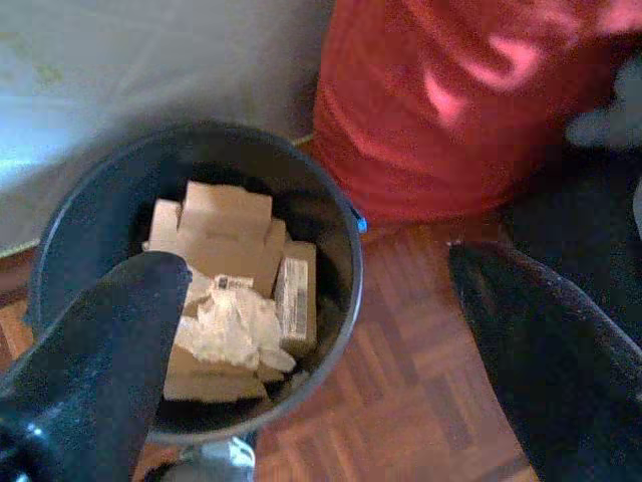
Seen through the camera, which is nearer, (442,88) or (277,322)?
(442,88)

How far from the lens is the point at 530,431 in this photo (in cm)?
7.2

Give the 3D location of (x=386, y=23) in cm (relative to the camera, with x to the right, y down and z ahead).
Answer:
(4.7, -15.2, 29.0)

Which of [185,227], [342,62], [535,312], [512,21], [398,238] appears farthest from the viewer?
[398,238]

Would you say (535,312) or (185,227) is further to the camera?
(185,227)

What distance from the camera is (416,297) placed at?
0.724 metres

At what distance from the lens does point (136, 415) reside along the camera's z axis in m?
0.073

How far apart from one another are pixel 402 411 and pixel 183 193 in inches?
20.40

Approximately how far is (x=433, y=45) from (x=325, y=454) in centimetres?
65.1

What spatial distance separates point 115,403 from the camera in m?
0.065

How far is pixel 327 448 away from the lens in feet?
2.266

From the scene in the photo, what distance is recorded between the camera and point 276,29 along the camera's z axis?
1.399 ft

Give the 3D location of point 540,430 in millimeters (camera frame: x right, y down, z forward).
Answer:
(39, 34, 71)

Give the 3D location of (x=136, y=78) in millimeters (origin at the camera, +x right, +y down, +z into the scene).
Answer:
(-182, -156, 402)

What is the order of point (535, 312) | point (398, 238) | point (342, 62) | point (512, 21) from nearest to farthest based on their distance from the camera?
point (535, 312), point (512, 21), point (342, 62), point (398, 238)

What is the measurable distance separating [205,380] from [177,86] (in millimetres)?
312

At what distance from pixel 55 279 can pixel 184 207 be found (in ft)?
0.496

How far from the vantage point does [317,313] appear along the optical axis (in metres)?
0.465

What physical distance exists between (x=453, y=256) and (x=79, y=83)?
0.402m

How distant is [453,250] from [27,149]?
0.491m

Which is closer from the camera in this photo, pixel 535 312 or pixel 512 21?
pixel 535 312

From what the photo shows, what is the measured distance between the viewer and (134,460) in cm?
7.5

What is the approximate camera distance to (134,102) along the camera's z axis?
1.434 feet
